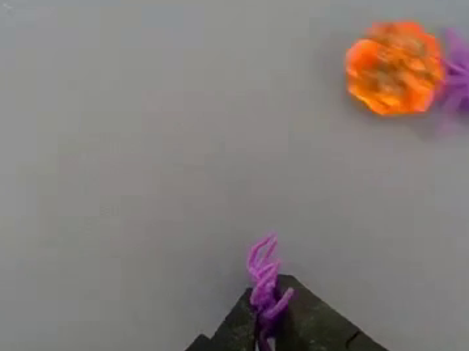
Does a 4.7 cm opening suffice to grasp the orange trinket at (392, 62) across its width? Yep
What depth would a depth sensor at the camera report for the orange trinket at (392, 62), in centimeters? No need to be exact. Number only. 11
